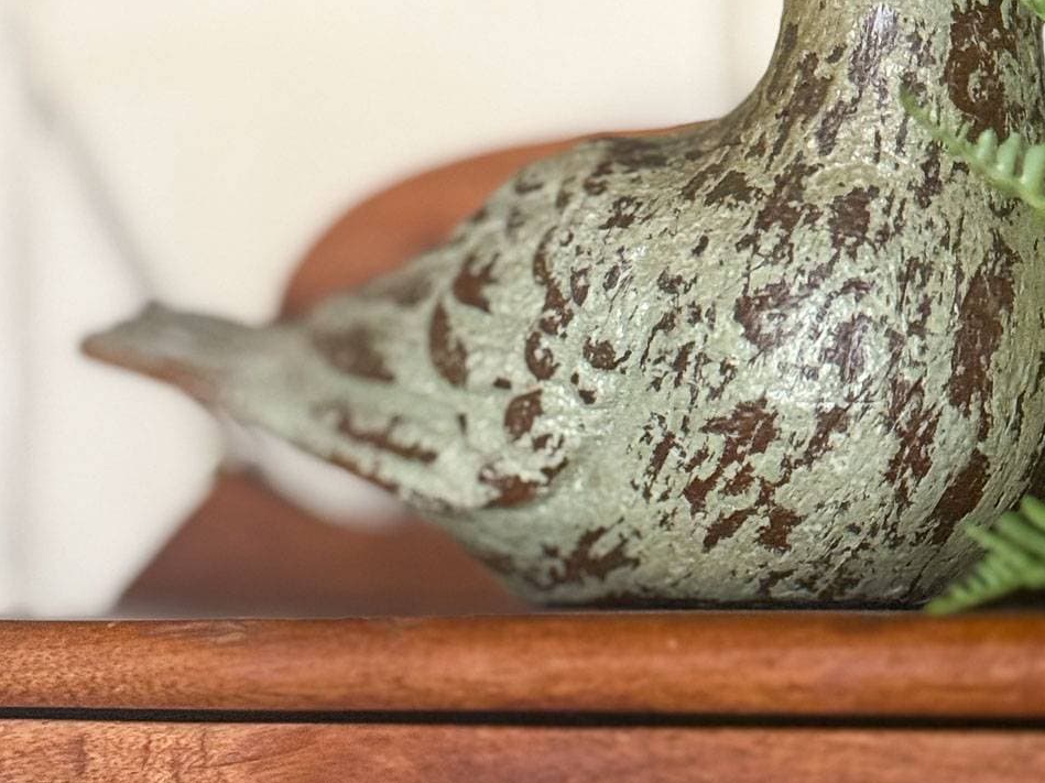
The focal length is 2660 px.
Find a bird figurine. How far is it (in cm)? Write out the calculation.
Location: (736, 290)
Endpoints: (418, 512), (1036, 67)
Apparent size = √((1036 - 418)² + (512 - 67)²) = 762 px
True size ≈ 12.2 cm
Depth = focal length · true size / apparent size = 2660 · 12.2 / 762 = 42.6 cm
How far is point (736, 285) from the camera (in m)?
0.41
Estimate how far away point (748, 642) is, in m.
0.35
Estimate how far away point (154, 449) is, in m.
0.61
